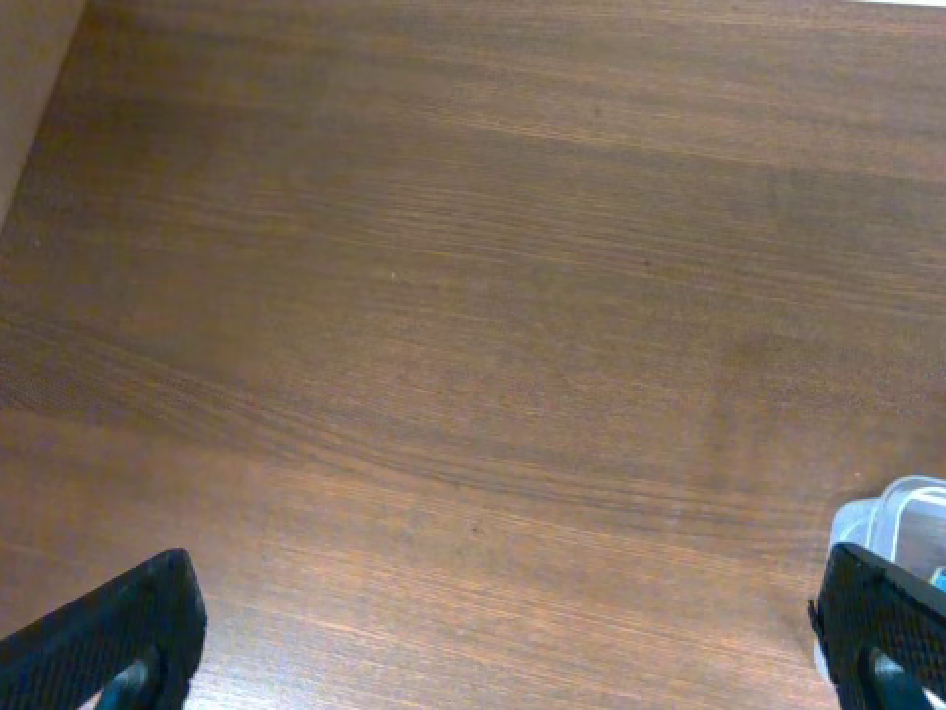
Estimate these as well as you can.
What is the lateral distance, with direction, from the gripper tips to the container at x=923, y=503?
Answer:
0.206 m to the right
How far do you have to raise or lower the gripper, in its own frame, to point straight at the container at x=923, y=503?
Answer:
0.136 m down
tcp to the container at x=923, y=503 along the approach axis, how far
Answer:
0.185 m
